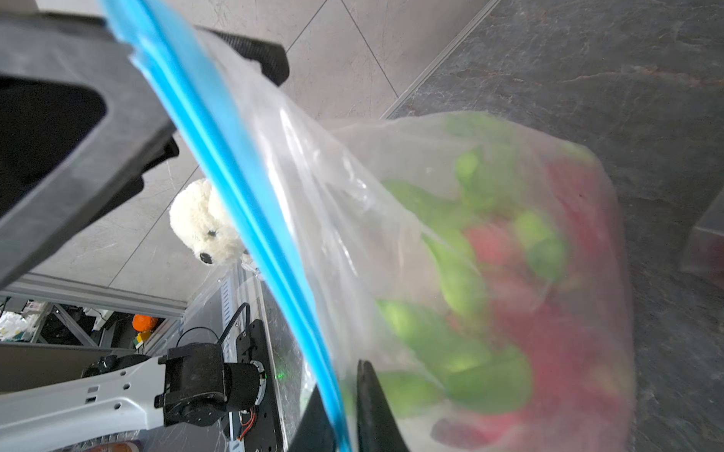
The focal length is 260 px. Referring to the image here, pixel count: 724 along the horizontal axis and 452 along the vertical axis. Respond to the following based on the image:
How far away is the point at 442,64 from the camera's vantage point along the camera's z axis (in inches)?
17.67

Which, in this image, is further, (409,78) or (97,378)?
(409,78)

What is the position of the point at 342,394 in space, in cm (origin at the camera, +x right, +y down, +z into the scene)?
(-0.6, 4.4, 7.1)

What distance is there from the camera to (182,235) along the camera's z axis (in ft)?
1.047

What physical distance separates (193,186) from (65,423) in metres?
0.261

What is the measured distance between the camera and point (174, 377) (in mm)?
308

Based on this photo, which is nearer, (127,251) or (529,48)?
(529,48)

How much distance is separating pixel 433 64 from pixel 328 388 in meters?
0.545

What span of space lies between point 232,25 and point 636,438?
60.0cm

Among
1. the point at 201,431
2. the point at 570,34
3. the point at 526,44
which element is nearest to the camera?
the point at 570,34

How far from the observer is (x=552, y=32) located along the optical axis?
0.353 metres

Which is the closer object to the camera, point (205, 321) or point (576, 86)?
point (576, 86)

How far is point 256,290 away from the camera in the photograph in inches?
20.33

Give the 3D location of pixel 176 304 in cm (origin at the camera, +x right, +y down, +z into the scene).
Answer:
(-48.3, 19.0, 64.5)

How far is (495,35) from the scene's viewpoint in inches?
16.05

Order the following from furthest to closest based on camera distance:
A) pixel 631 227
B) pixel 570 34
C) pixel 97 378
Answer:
pixel 570 34 → pixel 97 378 → pixel 631 227

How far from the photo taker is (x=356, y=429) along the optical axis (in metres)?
0.072

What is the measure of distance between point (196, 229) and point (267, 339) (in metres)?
0.231

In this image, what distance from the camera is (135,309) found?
58.2cm

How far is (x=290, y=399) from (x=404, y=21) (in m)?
0.612

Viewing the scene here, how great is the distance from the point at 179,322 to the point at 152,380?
1.391 ft

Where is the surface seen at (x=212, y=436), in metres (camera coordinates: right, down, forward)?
(-0.260, 0.340, 0.433)

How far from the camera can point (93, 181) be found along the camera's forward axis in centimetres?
5.4
